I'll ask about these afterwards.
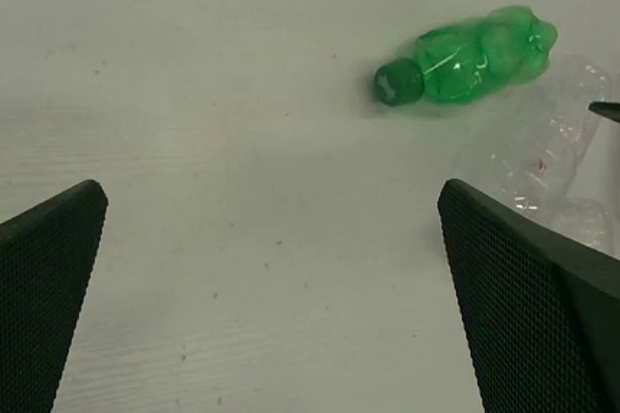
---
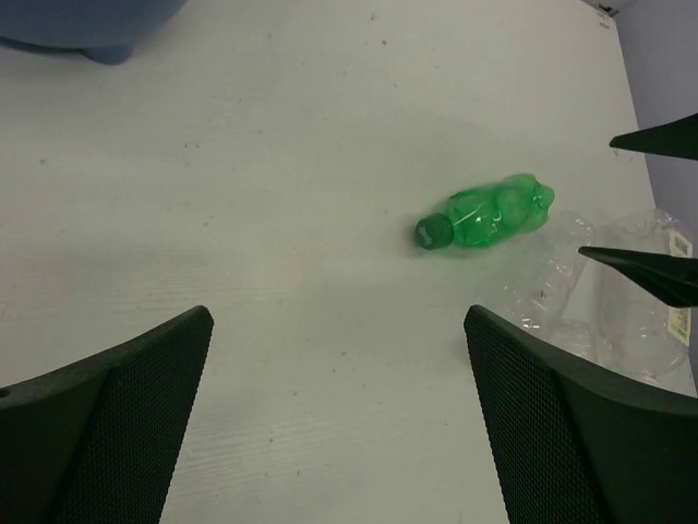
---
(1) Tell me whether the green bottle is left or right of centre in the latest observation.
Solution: right
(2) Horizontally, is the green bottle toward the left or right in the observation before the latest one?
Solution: right
